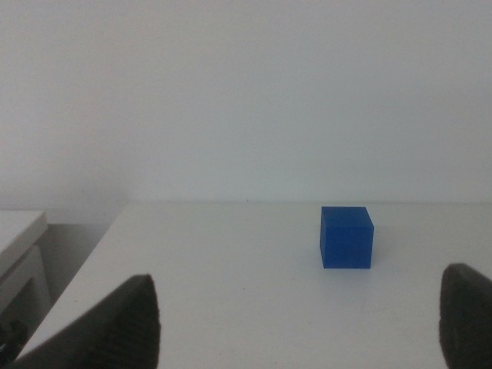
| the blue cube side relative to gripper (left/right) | Right |
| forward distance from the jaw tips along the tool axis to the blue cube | 13.3 inches |
